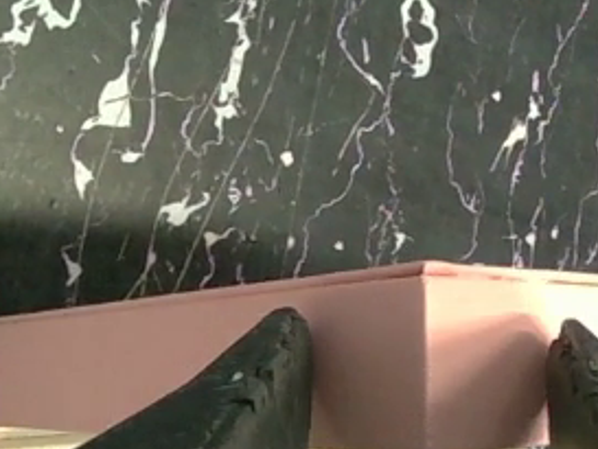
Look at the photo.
From the camera, how far is point (119, 233) in centimeters?
About 36.8 cm.
From the camera, how far is point (7, 73) in centimeters?
About 34.0 cm.
From the camera, how far is point (439, 338) in centimeters?
About 13.2 cm.
